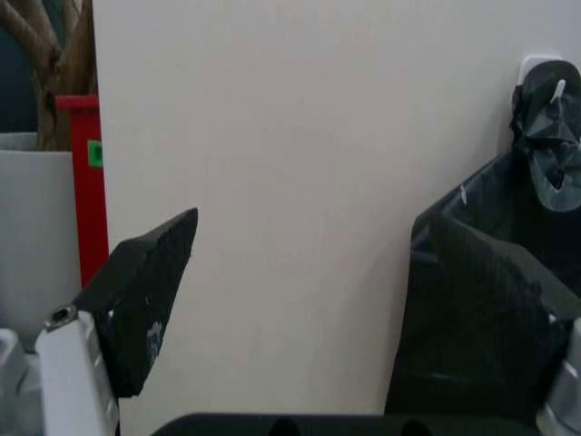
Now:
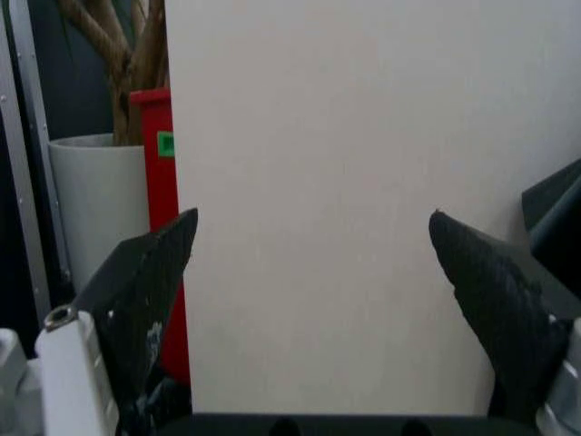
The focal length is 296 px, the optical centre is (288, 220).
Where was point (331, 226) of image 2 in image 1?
[258, 244]
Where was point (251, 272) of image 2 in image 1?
[182, 287]
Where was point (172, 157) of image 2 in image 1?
[101, 167]
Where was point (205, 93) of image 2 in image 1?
[136, 110]
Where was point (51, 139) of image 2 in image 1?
out of view
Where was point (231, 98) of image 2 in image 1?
[163, 118]
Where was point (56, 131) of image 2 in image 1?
out of view
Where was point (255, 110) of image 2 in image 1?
[186, 131]
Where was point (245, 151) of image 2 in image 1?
[176, 169]
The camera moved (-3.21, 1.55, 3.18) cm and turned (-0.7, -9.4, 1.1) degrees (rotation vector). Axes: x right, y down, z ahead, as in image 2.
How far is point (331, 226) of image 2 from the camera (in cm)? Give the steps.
In image 1: (258, 244)
Lens distortion: small
Corrected for the turn = (258, 244) rotated by (0.7, 9.4, -1.1) degrees = (307, 240)
Shift in x = 307 - 331 = -24 px
Pixels from centre = 307 - 288 = 19 px
Depth = (focal length × move right - pixels from centre × move ahead) / shift = (296 × (-3.21) - 19 × 3.18) / (-24) = (-950.16 - 60.42) / (-24) = -1010.58 / (-24) = 42.1 cm
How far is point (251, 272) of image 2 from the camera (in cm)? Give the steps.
In image 1: (182, 287)
Lens distortion: small, but non-square pixels can throw off triangulation
Depth by eye ≈ 46.2 cm
